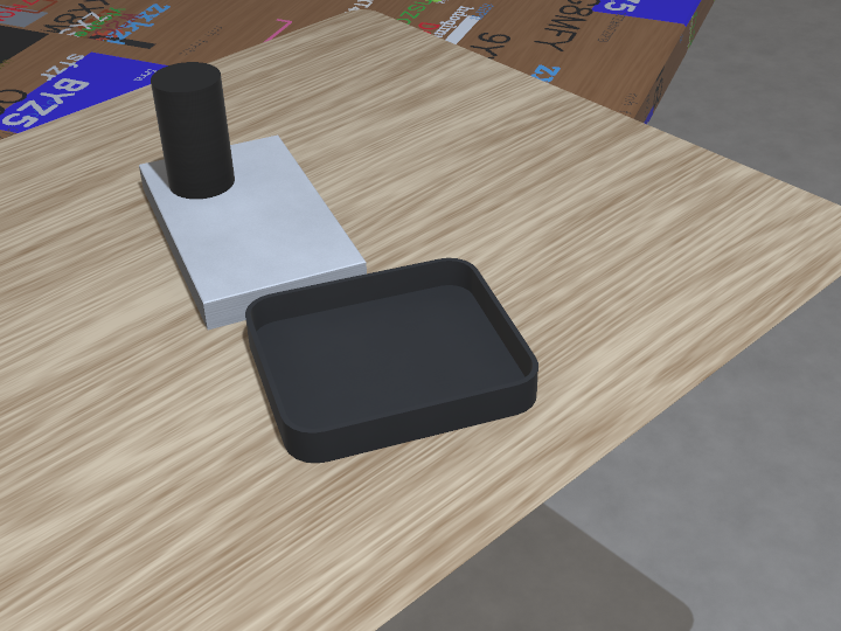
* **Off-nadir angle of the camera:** 53 degrees
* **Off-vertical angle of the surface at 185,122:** 0 degrees
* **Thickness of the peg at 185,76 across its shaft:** 0.03m
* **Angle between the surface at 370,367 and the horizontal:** 0 degrees
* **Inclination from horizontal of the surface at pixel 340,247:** 0 degrees
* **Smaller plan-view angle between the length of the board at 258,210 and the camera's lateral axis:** 67 degrees
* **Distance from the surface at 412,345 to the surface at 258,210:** 0.12m
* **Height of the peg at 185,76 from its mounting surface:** 0.06m
